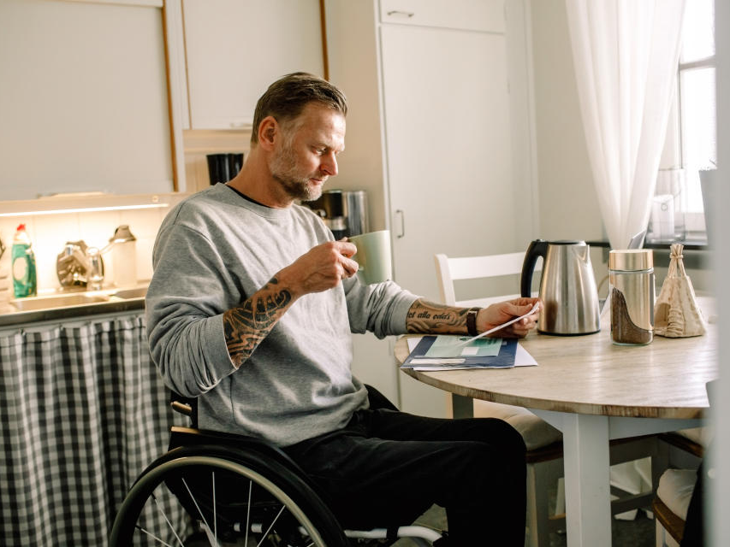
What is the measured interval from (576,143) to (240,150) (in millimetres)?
1555

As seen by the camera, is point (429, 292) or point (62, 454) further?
point (429, 292)

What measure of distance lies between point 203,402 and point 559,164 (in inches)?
91.5

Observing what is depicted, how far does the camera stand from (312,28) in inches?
118

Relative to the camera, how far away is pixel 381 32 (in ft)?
9.08

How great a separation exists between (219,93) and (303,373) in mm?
1845

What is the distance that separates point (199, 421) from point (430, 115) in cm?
203

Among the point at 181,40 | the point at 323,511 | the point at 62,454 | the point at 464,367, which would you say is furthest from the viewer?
the point at 181,40

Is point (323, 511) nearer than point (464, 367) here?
Yes

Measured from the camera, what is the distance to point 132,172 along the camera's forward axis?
266 cm

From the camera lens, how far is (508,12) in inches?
124

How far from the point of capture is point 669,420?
1.12 m

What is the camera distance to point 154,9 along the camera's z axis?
265cm

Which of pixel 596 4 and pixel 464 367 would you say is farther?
pixel 596 4

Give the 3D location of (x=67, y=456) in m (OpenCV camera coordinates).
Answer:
(-0.99, 0.61, 2.18)

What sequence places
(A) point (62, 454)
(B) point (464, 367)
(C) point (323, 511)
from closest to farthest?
1. (C) point (323, 511)
2. (B) point (464, 367)
3. (A) point (62, 454)

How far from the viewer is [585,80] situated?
2.61 meters

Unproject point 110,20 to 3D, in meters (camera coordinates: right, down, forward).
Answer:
(-1.00, -0.99, 2.58)

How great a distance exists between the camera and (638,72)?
8.01 feet

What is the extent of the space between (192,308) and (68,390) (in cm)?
123

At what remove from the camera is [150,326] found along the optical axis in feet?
3.96

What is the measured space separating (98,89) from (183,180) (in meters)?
0.47

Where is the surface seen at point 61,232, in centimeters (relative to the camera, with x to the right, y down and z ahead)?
(-129, -18, 278)
